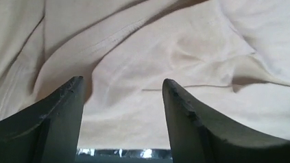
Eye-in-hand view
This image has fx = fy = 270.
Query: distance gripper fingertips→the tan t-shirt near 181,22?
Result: 4.5 in
